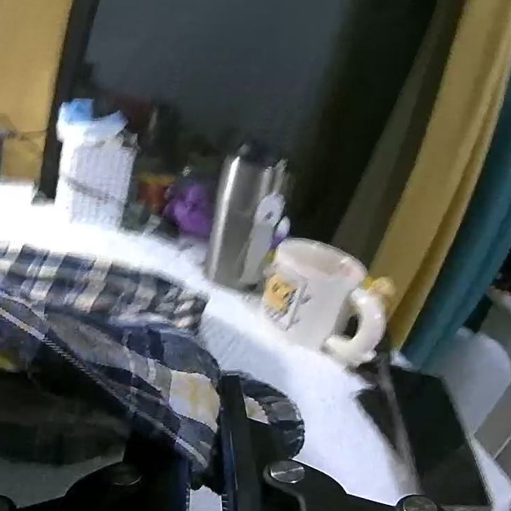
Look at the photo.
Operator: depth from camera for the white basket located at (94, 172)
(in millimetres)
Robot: The depth is 543 mm.
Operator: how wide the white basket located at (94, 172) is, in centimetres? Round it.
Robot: I'd estimate 10 cm.
